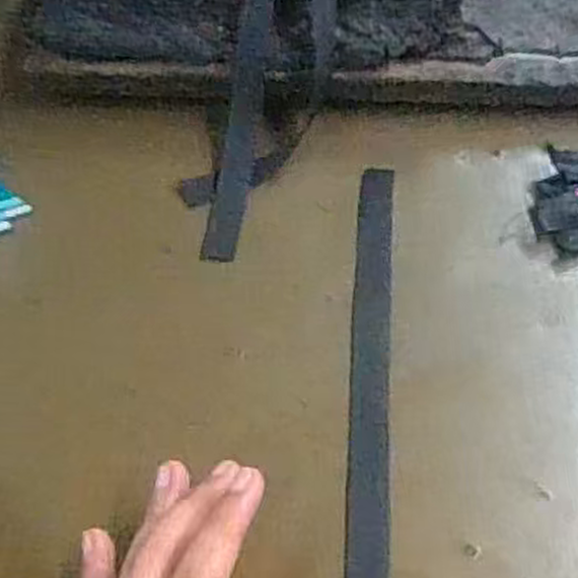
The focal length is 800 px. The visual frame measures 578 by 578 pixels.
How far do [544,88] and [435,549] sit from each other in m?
0.25

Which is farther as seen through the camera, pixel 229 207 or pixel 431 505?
pixel 229 207

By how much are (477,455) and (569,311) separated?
3.49 inches

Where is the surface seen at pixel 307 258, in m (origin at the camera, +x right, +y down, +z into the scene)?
(0.009, -0.015, 0.398)

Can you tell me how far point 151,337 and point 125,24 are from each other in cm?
17.7

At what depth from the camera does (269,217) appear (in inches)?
16.18

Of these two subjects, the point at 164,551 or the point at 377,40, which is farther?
the point at 377,40

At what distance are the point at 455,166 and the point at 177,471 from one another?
222 millimetres

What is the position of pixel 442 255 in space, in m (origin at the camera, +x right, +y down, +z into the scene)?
(0.077, -0.017, 0.394)

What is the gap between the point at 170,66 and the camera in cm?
43.4

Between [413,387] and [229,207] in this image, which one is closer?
[413,387]

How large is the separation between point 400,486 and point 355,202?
0.15 meters

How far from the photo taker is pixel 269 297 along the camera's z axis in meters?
0.39

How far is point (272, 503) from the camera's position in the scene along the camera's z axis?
1.093 ft

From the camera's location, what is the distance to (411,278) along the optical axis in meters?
0.39

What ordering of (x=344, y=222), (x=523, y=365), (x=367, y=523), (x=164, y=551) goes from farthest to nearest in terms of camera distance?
(x=344, y=222) > (x=523, y=365) > (x=367, y=523) > (x=164, y=551)

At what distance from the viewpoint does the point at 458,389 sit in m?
0.35

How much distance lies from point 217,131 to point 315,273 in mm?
99

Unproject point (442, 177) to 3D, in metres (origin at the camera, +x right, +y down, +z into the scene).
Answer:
(0.083, -0.060, 0.423)

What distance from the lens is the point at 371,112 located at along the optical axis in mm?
425

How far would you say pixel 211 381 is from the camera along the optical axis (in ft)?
1.20

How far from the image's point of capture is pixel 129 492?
1.119ft

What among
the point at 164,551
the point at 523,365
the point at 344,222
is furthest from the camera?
the point at 344,222
